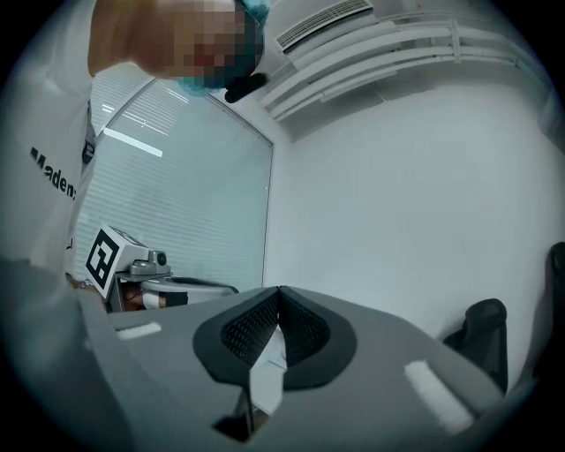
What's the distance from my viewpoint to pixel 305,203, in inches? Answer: 46.0 in
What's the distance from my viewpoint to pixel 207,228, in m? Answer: 0.705 m
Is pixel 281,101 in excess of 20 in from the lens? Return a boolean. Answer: True
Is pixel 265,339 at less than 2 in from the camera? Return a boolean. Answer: False
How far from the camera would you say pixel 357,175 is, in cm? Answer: 94.2 cm
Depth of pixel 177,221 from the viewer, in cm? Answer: 58.7 cm
